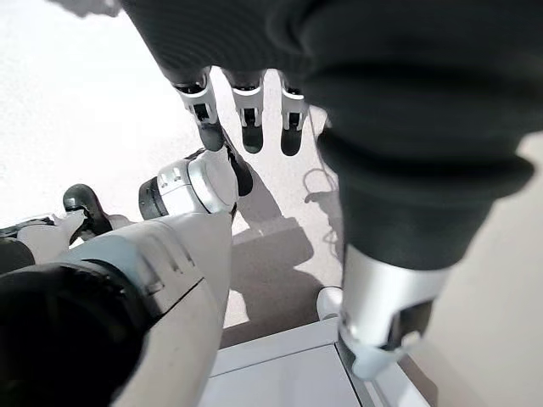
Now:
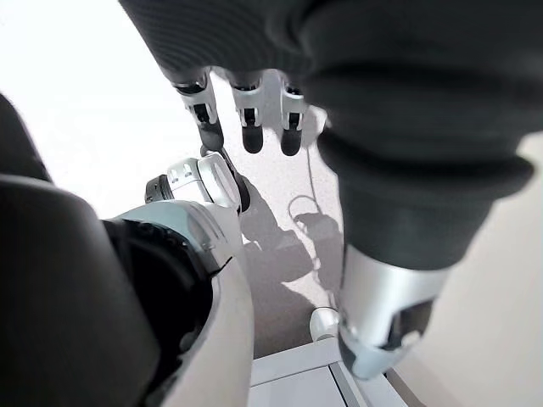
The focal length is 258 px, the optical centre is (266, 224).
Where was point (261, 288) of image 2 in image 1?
[268, 270]
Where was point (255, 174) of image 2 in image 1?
[259, 155]
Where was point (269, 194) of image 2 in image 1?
[273, 176]
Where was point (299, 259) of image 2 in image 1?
[306, 240]
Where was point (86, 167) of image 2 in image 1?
[89, 155]
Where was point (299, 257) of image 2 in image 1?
[306, 239]
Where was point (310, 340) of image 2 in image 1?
[317, 318]
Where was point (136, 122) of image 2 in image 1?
[134, 106]
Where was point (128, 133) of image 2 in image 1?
[127, 118]
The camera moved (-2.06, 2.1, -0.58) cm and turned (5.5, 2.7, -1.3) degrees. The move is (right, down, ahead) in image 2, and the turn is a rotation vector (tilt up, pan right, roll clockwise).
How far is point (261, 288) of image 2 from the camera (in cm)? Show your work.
In image 1: (268, 270)
Lens distortion: small
Without the rotation = (268, 270) rotated by (-5.5, -2.7, 1.3) degrees = (254, 296)
Shift in y = 296 - 288 = 8 px, too small to triangulate
Depth by eye ≈ 78.4 cm
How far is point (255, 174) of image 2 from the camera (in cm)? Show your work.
In image 1: (259, 155)
Lens distortion: small
Without the rotation = (259, 155) rotated by (-5.5, -2.7, 1.3) degrees = (248, 181)
Shift in x = 248 - 255 = -7 px, too small to triangulate
Depth by eye ≈ 72.9 cm
